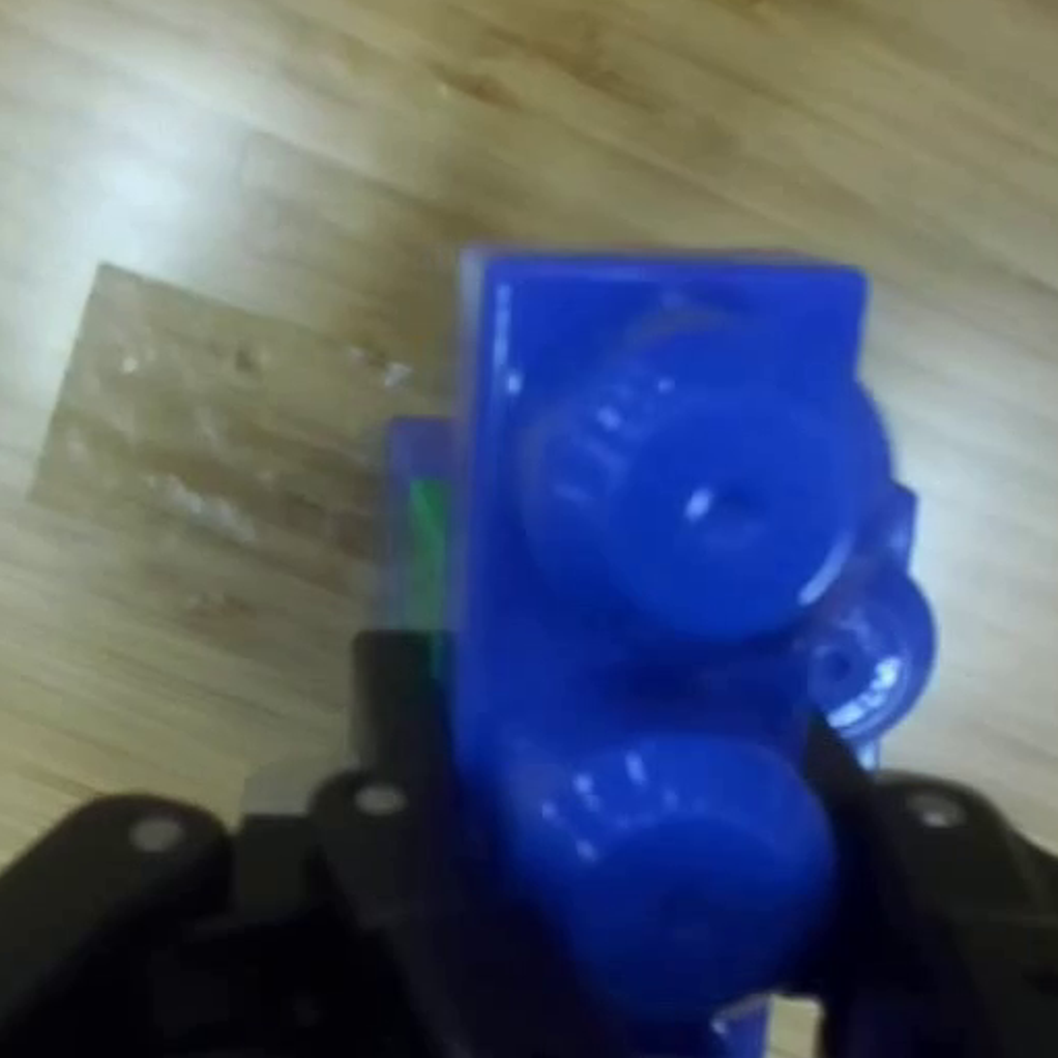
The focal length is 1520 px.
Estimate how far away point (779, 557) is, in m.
0.107
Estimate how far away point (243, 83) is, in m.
0.205
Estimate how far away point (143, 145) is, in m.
0.207
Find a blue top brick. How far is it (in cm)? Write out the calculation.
Pixel: (692, 605)
Opposite edges: (682, 1036), (703, 258)
Span in the image = sqrt((703 - 682)^2 + (1036 - 258)^2) = 778 px
Physical span: about 6.1 cm
Distance = focal length * physical span / span in the image = 1520 * 6.1 / 778 = 11.9 cm
